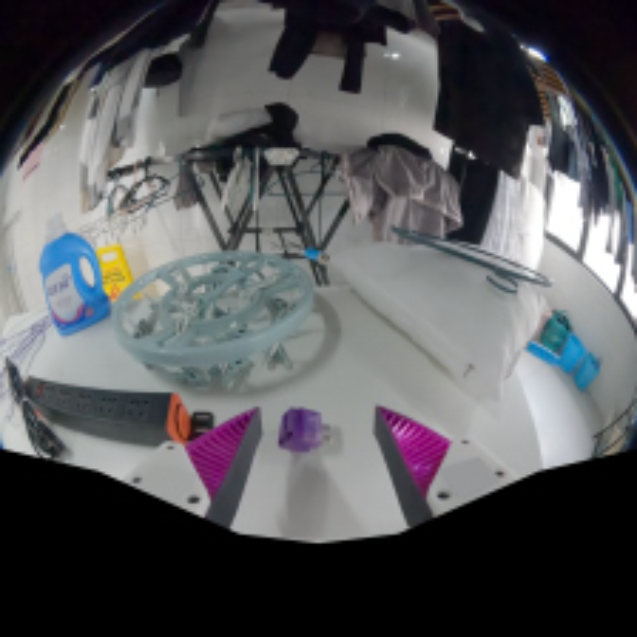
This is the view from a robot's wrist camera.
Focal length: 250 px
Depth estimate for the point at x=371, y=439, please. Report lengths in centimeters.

About 24.2 cm

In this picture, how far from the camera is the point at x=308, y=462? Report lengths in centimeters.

About 21.4 cm

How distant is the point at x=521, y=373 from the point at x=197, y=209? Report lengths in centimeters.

About 163.4 cm

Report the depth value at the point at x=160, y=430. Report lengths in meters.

About 0.175 m

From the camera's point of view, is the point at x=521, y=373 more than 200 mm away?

Yes

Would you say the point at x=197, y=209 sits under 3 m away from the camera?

Yes

